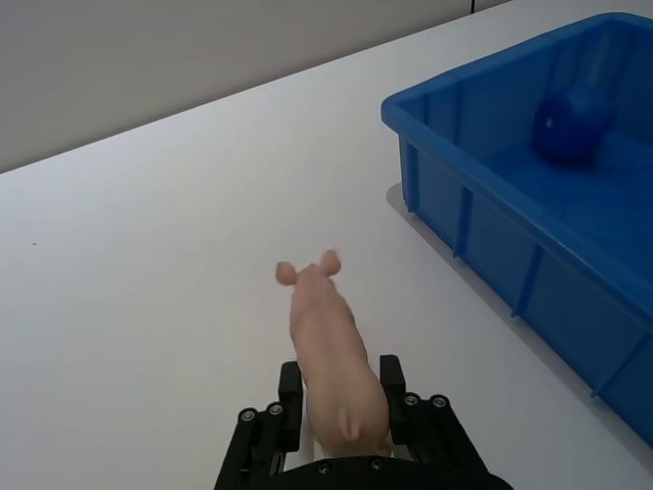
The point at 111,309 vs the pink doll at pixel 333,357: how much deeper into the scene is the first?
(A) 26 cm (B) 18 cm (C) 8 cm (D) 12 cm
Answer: C
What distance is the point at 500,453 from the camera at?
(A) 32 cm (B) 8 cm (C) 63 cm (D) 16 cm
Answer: D
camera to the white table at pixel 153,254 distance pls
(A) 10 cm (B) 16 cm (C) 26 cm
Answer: C
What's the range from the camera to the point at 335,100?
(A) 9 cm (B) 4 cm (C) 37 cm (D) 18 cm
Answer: C
